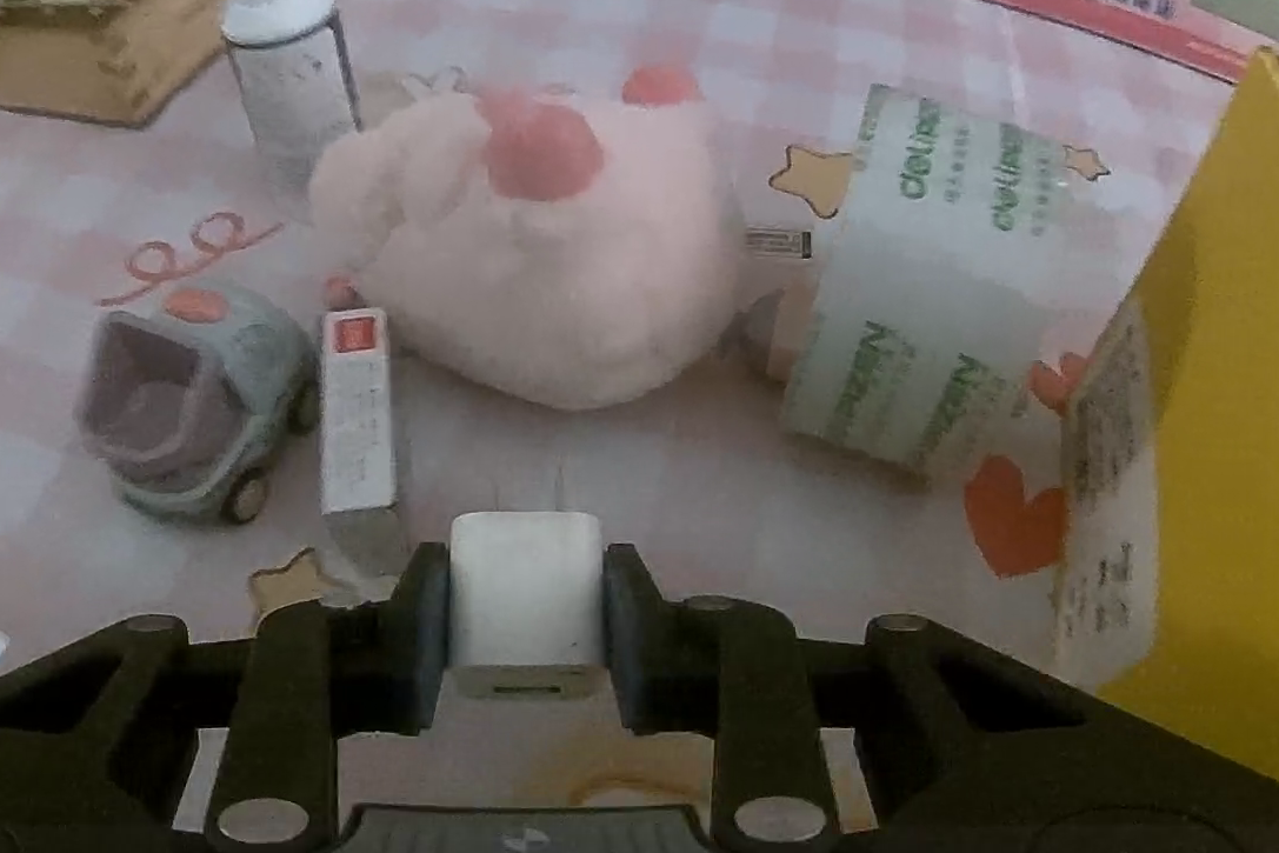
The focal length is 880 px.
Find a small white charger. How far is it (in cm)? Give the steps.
Position in the image: (523, 593)
Edge pixels: (524, 512), (527, 698)
Size in the image = sqrt((527 - 524)^2 + (698 - 512)^2) = 186 px
Actual size: about 2.9 cm
Distance from the camera = focal length * actual size / size in the image = 880 * 2.9 / 186 = 13.7 cm
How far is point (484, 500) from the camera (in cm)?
20.8
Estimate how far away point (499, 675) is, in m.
0.123
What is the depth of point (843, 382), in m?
0.165
